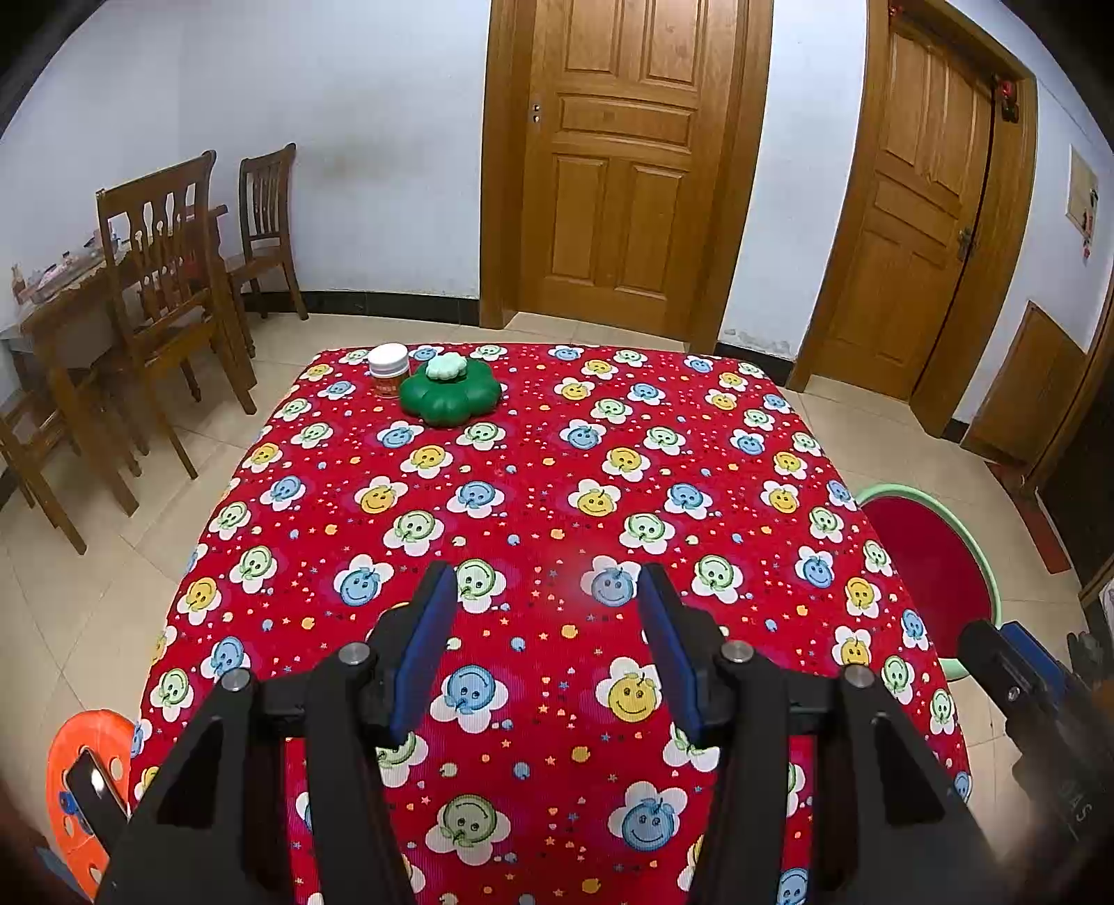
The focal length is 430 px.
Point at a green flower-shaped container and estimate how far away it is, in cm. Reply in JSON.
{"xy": [449, 397], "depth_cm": 36.5}
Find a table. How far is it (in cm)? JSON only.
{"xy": [543, 488], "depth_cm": 31.9}
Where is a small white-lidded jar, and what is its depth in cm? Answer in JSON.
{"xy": [388, 370], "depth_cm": 37.8}
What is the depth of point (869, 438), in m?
1.40
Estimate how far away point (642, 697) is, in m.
0.20
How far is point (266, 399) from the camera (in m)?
1.33
